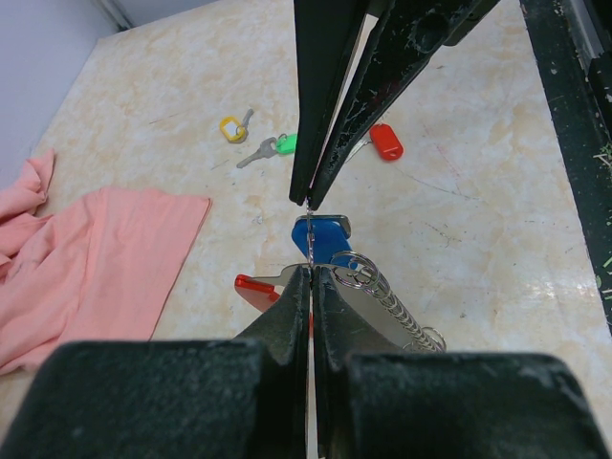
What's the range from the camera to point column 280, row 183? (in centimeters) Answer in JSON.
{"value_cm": 38.1}
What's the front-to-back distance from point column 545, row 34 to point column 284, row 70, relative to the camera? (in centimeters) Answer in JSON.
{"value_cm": 9.1}
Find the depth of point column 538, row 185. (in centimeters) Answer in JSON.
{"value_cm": 29.1}
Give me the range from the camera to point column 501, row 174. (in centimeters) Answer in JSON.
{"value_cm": 30.5}
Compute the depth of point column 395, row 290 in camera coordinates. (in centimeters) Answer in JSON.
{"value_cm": 28.8}
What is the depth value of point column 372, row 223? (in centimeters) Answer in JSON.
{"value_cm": 32.3}
